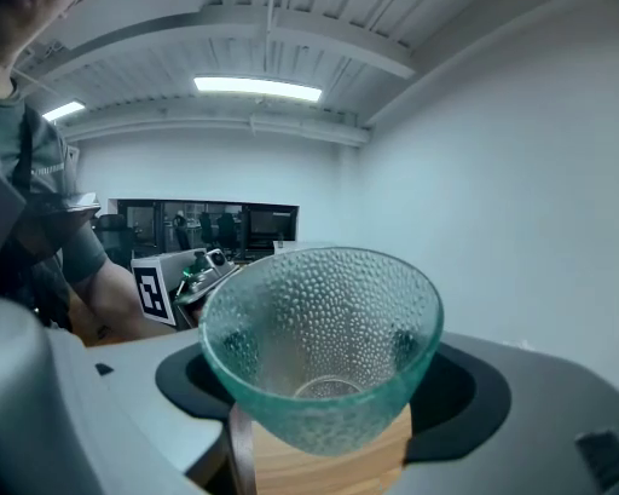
> Report the depth value at the point at x=163, y=239. Measure in feet.
Approximately 8.8 feet
> Am I right that the point at x=417, y=97 is closer to the camera than the point at x=358, y=167, or not?
Yes
> So how far away from us is the point at x=186, y=205 in this picture, in feet?
Approximately 8.5 feet
> How far into the scene is the point at x=427, y=179, counting from the camera, in feet?
Approximately 4.1 feet
> Distance of the point at x=427, y=179 relative to the point at x=405, y=107, in feet?
Approximately 2.7 feet
> Verify: the point at x=405, y=107 has smaller depth from the camera than the point at x=453, y=151.
No
> Not the pixel distance, the real one: how far is the point at x=358, y=167 from the point at x=417, y=97, in feet?
Approximately 4.3 feet
